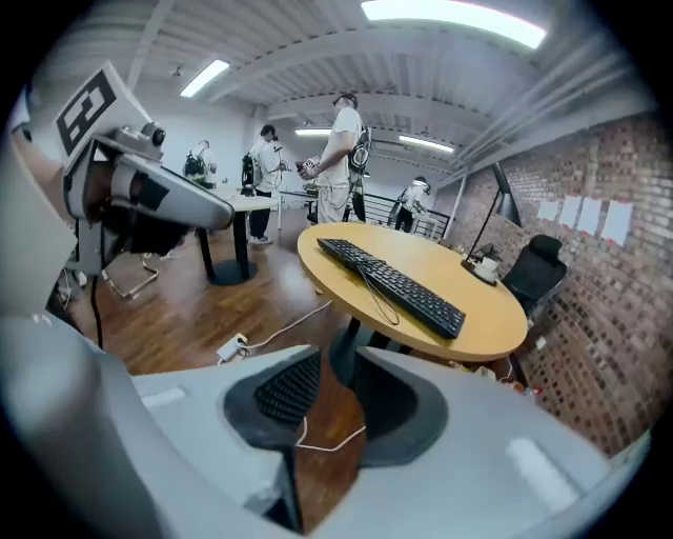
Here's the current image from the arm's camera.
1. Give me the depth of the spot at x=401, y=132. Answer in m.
3.489 metres
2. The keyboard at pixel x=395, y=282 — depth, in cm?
34.6 centimetres
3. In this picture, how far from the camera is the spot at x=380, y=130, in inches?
146.4 inches
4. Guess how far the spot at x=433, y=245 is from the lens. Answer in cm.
92.1 centimetres
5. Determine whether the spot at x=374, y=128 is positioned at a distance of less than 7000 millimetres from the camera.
yes
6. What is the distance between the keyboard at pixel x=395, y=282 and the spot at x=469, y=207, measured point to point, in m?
4.449 metres
